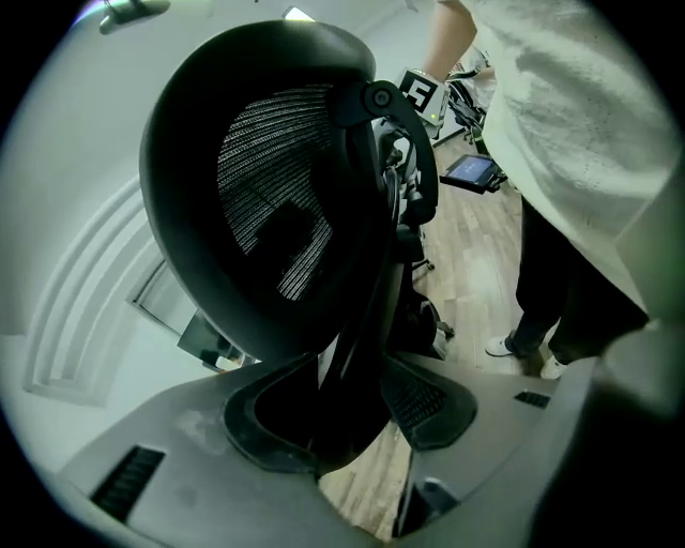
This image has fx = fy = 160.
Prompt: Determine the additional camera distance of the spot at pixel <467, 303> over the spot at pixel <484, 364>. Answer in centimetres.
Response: 26.5

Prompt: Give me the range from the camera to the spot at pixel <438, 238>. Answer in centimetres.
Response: 137.4

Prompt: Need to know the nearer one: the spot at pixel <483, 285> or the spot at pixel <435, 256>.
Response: spot at pixel <483, 285>

